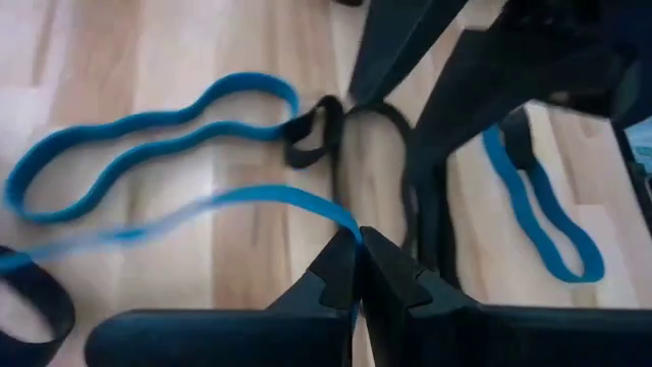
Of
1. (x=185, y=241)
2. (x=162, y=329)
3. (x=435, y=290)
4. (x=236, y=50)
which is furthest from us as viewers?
(x=236, y=50)

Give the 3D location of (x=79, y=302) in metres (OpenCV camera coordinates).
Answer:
(-0.118, 0.055, 0.155)

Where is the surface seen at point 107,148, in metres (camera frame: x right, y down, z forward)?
(-0.120, -0.021, 0.177)

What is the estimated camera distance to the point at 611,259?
291 mm

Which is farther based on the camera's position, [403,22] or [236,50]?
[236,50]

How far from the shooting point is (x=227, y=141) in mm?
202

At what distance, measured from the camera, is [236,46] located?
0.733 feet

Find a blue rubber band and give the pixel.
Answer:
[255, 199]

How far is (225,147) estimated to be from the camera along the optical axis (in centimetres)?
20.1

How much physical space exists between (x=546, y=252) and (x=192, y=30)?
0.309 meters

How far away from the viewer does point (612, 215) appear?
12.20 inches

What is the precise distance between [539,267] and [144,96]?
1.005ft

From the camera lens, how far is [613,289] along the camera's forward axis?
281mm

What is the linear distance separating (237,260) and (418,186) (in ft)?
0.412

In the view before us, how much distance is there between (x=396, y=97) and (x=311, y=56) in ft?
0.240

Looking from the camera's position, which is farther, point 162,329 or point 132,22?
point 132,22

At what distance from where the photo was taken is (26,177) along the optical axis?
15.8 cm

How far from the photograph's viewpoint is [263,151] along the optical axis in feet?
0.683
